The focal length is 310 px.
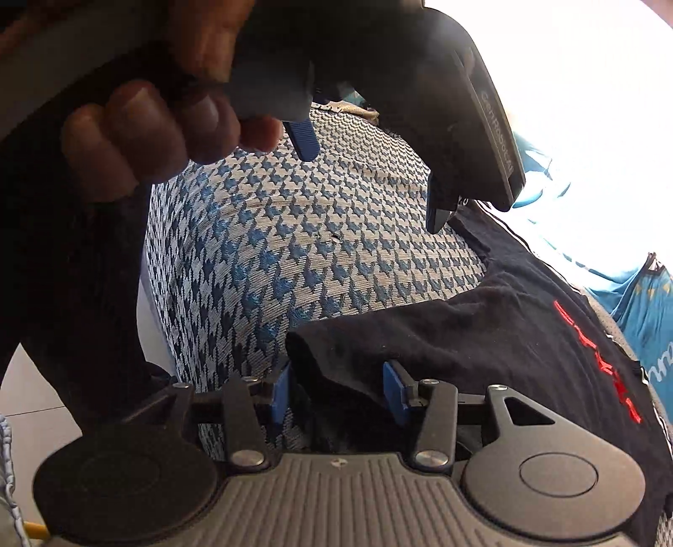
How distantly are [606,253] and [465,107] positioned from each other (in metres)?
0.553

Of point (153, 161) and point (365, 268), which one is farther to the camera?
point (365, 268)

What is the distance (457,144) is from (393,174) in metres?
0.315

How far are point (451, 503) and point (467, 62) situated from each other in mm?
119

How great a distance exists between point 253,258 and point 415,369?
0.408 feet

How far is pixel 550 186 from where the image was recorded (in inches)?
19.02

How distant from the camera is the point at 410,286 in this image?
239mm

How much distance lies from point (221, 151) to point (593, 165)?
73.1 centimetres

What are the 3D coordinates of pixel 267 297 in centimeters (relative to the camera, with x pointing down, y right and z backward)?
(0.3, -4.4, -19.0)

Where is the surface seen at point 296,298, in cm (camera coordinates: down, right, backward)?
(0.4, -2.5, -19.1)

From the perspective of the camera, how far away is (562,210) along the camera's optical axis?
0.471 metres

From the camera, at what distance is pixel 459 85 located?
0.267 ft

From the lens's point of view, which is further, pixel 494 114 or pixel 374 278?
pixel 374 278

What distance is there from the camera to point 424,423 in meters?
0.070

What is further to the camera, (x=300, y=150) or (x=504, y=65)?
(x=504, y=65)

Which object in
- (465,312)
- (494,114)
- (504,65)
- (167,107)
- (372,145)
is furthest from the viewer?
(504,65)

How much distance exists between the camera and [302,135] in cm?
19.5

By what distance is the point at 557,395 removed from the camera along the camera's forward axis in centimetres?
20.6

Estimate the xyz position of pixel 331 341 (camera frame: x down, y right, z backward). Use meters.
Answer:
(0.025, -0.003, -0.157)

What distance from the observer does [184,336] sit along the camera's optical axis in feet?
0.798

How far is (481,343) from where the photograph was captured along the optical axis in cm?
21.4

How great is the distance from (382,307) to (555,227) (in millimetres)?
487

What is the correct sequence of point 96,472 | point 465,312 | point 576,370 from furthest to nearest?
point 576,370
point 465,312
point 96,472
